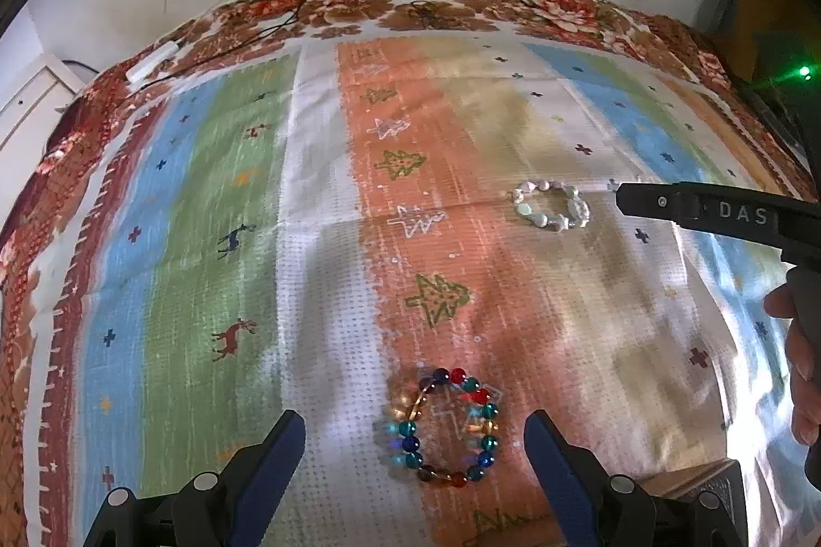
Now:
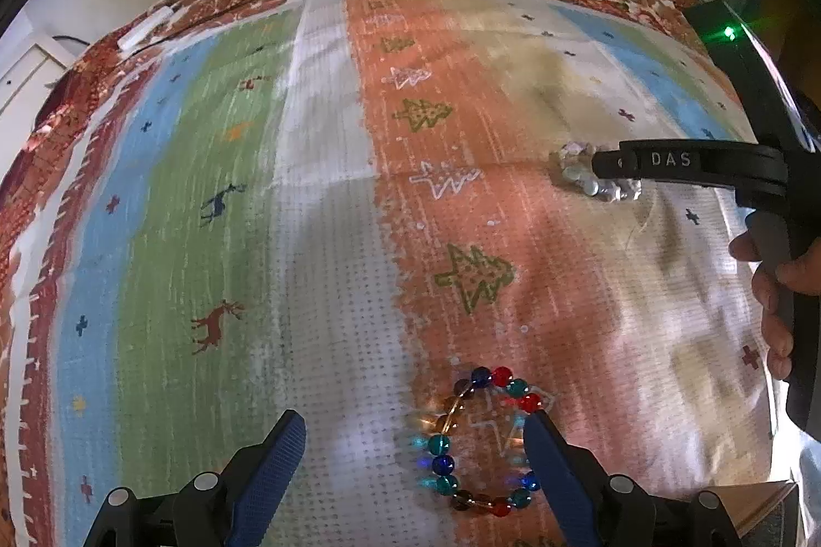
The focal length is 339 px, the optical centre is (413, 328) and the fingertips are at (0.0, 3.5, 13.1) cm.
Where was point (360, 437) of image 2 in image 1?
[346, 422]
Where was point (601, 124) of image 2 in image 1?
[557, 161]
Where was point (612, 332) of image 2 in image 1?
[554, 339]
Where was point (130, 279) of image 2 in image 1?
[155, 300]
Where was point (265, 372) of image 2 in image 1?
[273, 374]
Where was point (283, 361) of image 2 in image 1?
[287, 365]
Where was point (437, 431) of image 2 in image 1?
[406, 418]
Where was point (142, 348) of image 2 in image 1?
[167, 356]
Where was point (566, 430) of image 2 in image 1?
[515, 419]
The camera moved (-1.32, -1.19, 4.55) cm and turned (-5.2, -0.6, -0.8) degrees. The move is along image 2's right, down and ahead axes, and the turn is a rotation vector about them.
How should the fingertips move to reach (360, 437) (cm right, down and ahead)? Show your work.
Match in image 1: (346, 422)
Lens distortion: small
Without the rotation = (346, 422) rotated by (5.2, 0.6, 0.8) degrees = (350, 389)
Disparity in y = 389 - 437 = -48 px
Pixels from centre = 389 - 328 = 61 px
Depth = (focal length * move down - pixels from centre * move ahead) / disparity = (339 * (-1.19) - 61 * 4.55) / (-48) = (-403.41 - 277.55) / (-48) = -680.96 / (-48) = 14.2 cm
Right of the camera: about -2.3 cm
Down from the camera: about 4.8 cm
Offset = (right, down, depth) - fingertips = (-2.3, 4.8, 14.2) - (0.0, 3.5, 13.1) = (-2.3, 1.3, 1.1) cm
Between the fingers? maybe
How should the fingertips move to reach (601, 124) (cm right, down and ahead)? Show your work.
Match in image 1: (557, 161)
Lens distortion: too large to triangulate
Depth by eye: about 20.7 cm
Right of the camera: about 15.2 cm
Down from the camera: about -16.6 cm
Offset = (right, down, depth) - fingertips = (15.2, -16.6, 20.7) - (0.0, 3.5, 13.1) = (15.2, -20.1, 7.6) cm
Between the fingers? no
